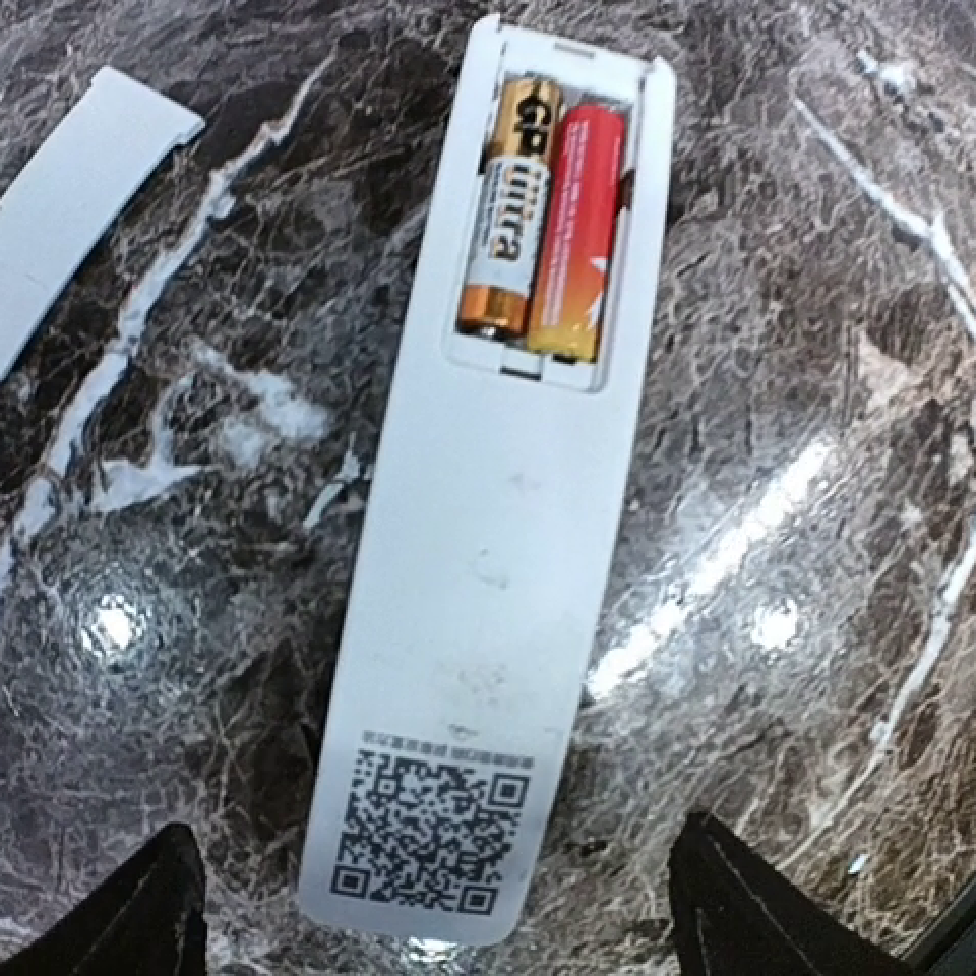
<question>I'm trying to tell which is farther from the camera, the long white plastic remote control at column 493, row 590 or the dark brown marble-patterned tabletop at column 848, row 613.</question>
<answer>The dark brown marble-patterned tabletop.</answer>
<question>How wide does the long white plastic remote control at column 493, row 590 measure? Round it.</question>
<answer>About 3 centimeters.</answer>
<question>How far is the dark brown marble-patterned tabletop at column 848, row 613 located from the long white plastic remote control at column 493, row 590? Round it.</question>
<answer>About 8 centimeters.</answer>
